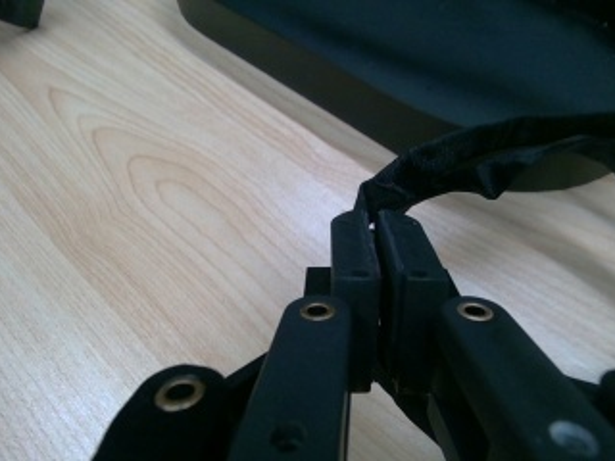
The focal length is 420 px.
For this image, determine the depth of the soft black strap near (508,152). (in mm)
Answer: The depth is 127 mm.
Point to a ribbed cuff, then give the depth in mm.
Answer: I can't tell, because I don't see any ribbed cuff.
